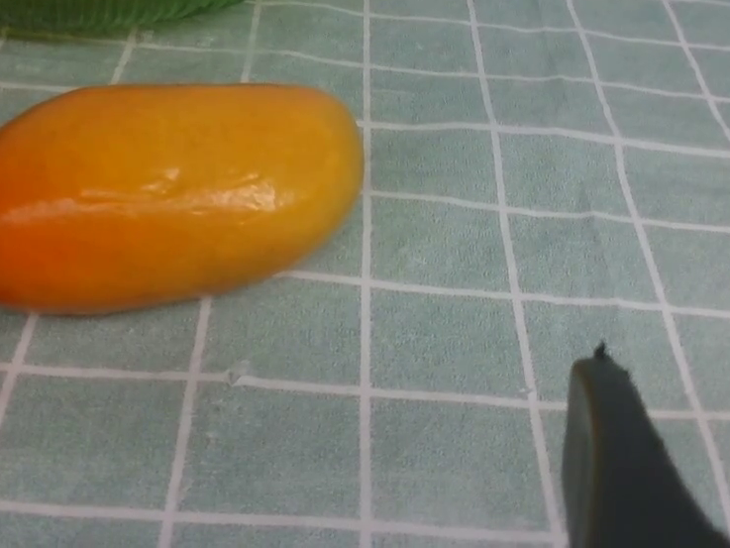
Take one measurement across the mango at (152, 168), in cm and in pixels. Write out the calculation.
Real size: about 6.3 cm
Opposite edges: (151, 86), (154, 305)
Size in pixels = sqrt((154 - 151)^2 + (305 - 86)^2) = 219 px
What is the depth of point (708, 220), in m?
0.32
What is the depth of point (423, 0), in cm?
41.1
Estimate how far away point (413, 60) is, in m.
0.37
